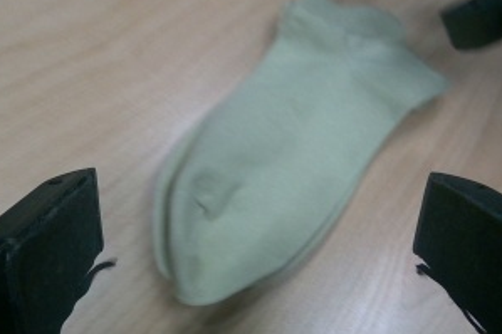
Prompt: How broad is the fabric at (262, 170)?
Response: Best guess: 8 centimetres.

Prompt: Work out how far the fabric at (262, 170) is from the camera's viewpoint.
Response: 17 centimetres or so.

